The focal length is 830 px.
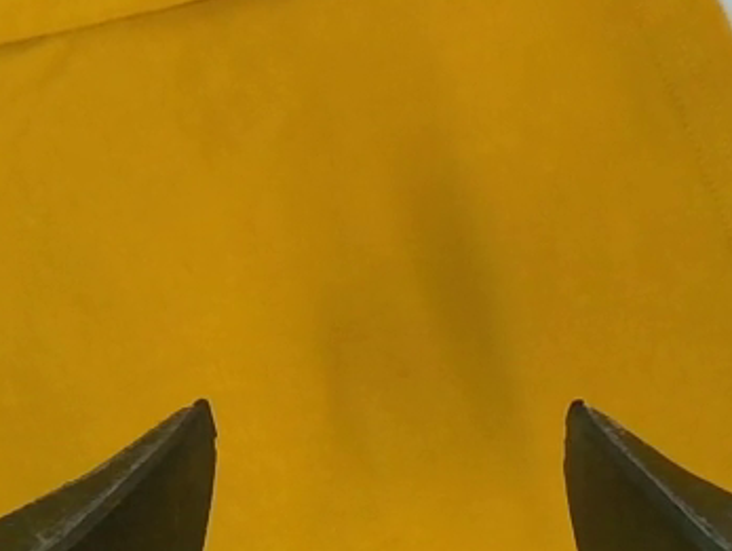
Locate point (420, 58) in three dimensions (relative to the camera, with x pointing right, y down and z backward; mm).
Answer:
(14, -56, -214)

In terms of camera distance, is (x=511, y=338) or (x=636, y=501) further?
(x=511, y=338)

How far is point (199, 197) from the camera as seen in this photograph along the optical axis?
0.22 m

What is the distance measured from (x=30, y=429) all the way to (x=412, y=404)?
100mm

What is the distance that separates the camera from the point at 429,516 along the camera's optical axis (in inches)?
8.16

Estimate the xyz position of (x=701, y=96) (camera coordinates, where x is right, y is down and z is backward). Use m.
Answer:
(0.086, -0.046, -0.209)

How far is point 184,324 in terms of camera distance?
0.703ft

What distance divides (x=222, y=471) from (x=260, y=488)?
0.01 metres

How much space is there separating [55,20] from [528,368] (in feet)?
0.50

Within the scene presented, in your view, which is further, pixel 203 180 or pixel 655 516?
pixel 203 180

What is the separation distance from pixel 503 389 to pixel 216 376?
0.07 meters

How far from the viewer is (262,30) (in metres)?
0.22

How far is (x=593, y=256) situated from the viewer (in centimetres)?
20.9

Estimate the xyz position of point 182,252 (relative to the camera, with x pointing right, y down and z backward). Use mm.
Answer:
(-47, -6, -216)

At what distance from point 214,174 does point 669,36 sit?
0.401ft

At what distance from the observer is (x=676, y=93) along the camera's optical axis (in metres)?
0.21

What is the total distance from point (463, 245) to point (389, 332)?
2.9 cm

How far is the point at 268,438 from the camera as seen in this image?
0.692 feet

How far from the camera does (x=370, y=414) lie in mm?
210

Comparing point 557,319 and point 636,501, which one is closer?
point 636,501

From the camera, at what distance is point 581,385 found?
0.21 m
